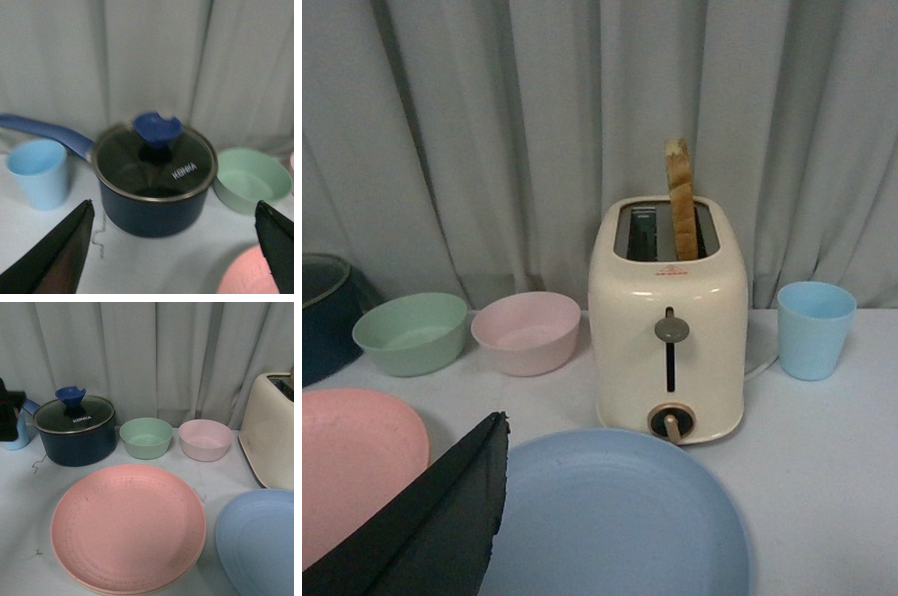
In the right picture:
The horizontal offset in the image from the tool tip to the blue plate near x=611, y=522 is 3.7 centimetres to the left.
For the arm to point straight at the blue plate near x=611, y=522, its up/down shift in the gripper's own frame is 25.3 centimetres down.
